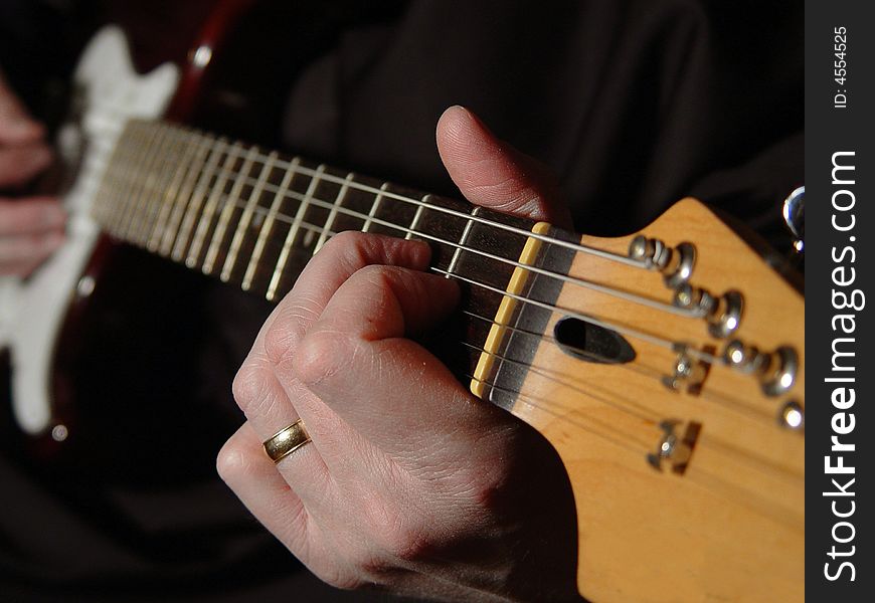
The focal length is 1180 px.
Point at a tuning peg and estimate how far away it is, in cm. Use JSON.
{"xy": [796, 217], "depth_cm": 30.8}
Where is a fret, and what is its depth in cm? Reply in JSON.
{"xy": [293, 233], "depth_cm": 38.9}
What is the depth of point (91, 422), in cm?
53.6
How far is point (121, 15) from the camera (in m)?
0.572
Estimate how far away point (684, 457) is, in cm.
28.1
